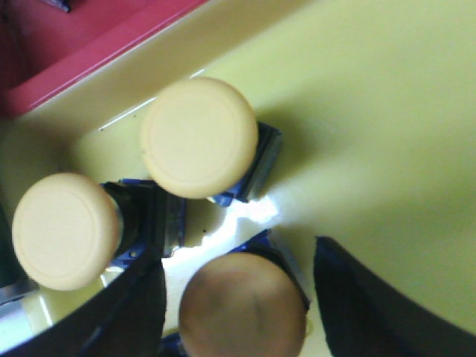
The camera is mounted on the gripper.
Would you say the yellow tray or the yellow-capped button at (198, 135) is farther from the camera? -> The yellow tray.
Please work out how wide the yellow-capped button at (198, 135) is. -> 3.6 centimeters.
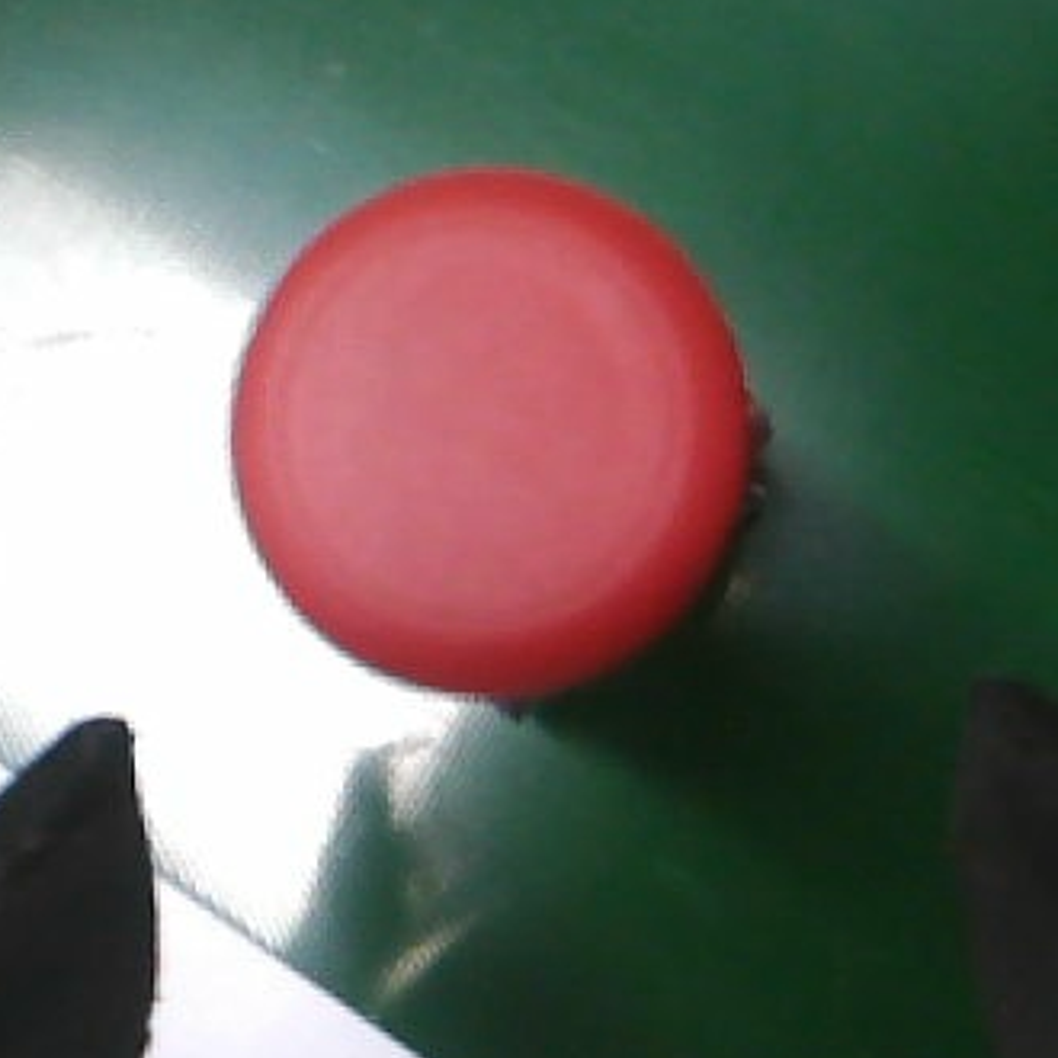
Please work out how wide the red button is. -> 3.5 centimeters.
